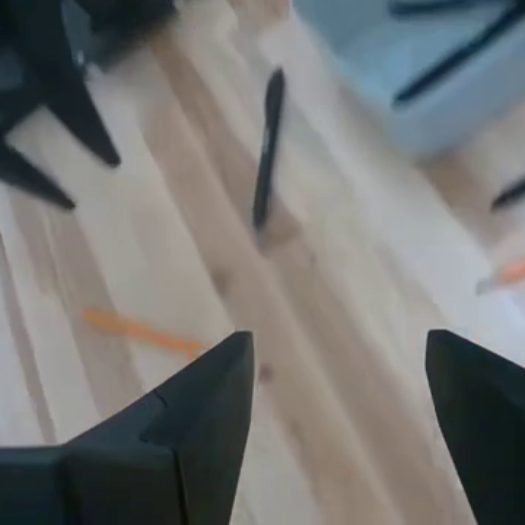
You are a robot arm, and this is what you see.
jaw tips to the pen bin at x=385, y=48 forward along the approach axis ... 307mm
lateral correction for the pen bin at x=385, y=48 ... right
